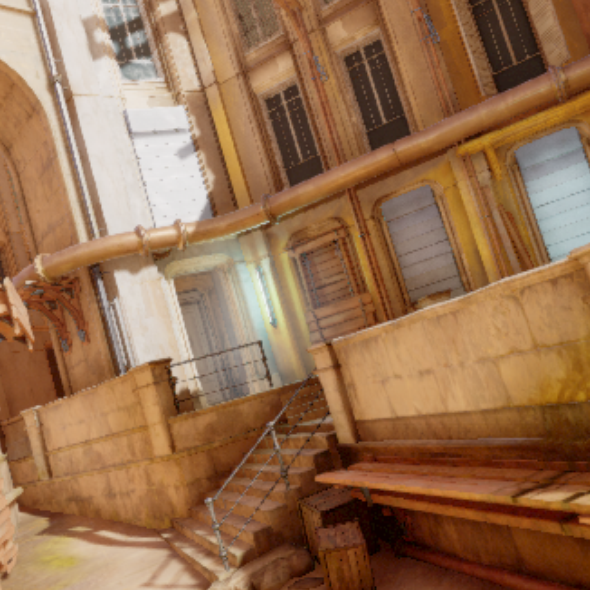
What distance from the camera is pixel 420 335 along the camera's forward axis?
649 cm

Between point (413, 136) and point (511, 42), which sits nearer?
point (413, 136)

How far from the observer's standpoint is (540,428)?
5239 mm

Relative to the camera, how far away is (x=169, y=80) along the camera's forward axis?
15.2 m

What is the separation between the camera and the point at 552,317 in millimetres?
4923

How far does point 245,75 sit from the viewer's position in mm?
15160

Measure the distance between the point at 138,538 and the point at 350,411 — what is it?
19.7ft

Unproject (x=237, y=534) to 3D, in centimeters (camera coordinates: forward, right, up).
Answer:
(764, -78, -325)

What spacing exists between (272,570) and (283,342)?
24.0 feet

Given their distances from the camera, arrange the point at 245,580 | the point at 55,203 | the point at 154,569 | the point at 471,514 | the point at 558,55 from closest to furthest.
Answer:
the point at 471,514 → the point at 245,580 → the point at 154,569 → the point at 558,55 → the point at 55,203

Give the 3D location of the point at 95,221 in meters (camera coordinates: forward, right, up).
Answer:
(13.35, -4.66, 1.67)

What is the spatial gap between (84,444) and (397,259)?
8.40m

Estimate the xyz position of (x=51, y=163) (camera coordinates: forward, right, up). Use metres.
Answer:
(13.95, -5.91, 3.14)

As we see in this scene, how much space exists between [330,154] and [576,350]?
10.1 meters

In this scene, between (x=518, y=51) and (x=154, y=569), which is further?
(x=518, y=51)

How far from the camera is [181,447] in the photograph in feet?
36.1

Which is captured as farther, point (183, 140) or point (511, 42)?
point (183, 140)

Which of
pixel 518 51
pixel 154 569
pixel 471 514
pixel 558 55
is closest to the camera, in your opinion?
pixel 471 514

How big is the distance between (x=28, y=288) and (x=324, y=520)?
9.14m

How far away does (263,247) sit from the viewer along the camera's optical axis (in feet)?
47.3

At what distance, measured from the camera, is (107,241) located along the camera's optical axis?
12643 mm

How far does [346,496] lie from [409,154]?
24.0 ft

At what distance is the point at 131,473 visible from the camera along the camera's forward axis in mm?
12033
